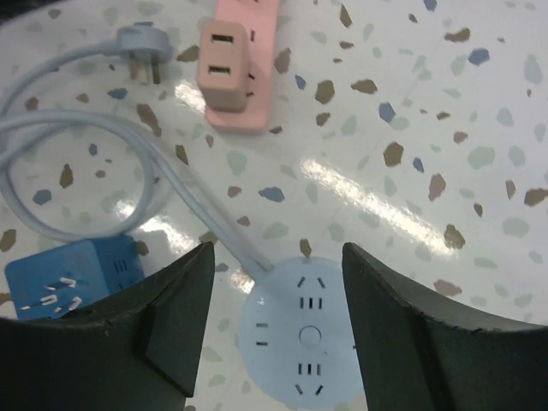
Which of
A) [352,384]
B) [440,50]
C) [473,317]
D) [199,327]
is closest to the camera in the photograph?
[473,317]

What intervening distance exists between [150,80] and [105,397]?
256mm

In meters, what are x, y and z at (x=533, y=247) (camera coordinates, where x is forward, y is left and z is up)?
(0.250, -0.190, -0.028)

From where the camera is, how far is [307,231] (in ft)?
0.85

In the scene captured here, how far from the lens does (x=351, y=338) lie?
0.747 feet

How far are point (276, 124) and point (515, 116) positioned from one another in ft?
0.59

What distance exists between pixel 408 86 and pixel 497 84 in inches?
2.61

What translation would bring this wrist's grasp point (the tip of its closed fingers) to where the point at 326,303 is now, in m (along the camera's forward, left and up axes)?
(0.080, -0.033, -0.045)

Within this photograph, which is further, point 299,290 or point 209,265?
point 299,290

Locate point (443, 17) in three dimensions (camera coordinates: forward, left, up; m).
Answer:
(0.255, -0.125, 0.148)

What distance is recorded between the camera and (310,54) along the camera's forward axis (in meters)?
0.26

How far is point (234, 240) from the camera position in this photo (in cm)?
26.2

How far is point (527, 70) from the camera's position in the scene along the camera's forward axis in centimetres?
25.2

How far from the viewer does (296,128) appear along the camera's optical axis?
0.26 meters

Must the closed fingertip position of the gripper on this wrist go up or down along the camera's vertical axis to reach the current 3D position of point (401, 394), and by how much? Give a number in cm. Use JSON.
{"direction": "down", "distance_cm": 2.5}

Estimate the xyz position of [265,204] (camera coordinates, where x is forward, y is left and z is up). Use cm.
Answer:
(26.1, 1.2, 0.5)

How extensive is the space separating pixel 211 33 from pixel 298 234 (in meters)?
0.15

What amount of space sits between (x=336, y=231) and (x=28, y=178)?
0.25 m

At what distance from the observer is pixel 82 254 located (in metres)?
0.21

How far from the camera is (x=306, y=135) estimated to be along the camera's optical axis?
0.26 m

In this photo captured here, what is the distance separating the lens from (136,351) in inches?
2.78

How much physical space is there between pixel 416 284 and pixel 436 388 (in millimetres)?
36

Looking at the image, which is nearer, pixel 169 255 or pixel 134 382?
pixel 134 382

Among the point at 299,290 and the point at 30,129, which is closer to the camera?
the point at 299,290

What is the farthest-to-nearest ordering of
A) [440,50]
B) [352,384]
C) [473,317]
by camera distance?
[440,50]
[352,384]
[473,317]

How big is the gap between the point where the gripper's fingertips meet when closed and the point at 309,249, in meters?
0.11

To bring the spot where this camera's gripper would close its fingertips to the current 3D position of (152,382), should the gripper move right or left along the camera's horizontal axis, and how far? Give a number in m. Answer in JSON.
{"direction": "left", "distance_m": 0.029}
